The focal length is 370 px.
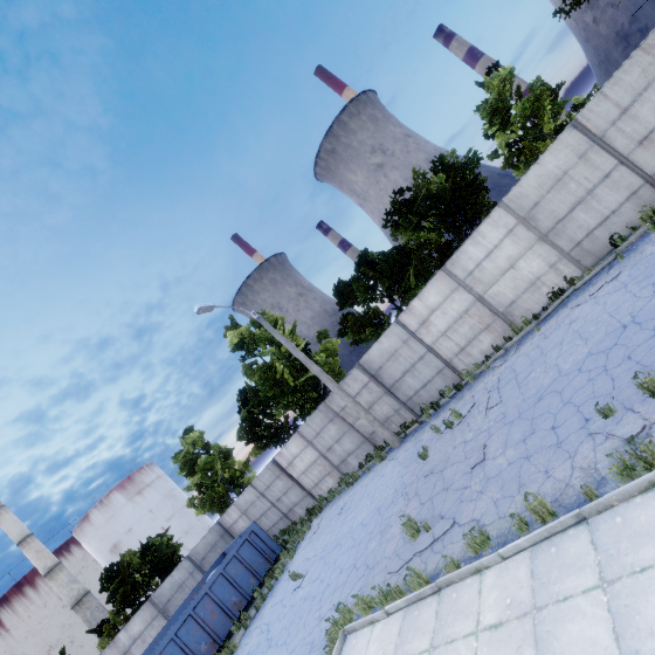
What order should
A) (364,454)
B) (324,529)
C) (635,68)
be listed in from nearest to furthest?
1. (635,68)
2. (324,529)
3. (364,454)

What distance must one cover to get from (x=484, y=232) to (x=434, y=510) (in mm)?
9498

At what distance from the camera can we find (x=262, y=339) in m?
21.3

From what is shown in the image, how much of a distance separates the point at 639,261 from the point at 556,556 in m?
8.47

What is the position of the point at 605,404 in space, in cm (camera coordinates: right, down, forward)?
(491, 135, 655)

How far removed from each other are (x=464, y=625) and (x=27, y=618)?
92.9 m

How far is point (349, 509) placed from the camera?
1549 centimetres

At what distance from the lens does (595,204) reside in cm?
1178

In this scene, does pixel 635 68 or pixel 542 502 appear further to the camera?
pixel 635 68

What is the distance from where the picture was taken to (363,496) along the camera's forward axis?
15.2m

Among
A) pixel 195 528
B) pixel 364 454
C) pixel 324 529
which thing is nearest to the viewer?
pixel 324 529

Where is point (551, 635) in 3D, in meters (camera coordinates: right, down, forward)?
(2.63, 3.61, 4.33)

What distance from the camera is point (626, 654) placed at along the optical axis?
3.57 metres

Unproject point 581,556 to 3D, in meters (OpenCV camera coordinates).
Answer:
(3.28, 2.95, 4.76)

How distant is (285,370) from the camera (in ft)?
64.1

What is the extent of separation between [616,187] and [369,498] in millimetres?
13379

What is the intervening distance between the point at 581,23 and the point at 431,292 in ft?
293

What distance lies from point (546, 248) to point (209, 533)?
84.7 ft

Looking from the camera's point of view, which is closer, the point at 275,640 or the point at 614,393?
the point at 614,393

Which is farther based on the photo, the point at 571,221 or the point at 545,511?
the point at 571,221

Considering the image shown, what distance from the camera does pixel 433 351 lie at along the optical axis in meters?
15.6

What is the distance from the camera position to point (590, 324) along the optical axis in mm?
9472

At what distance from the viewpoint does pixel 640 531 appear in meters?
4.35
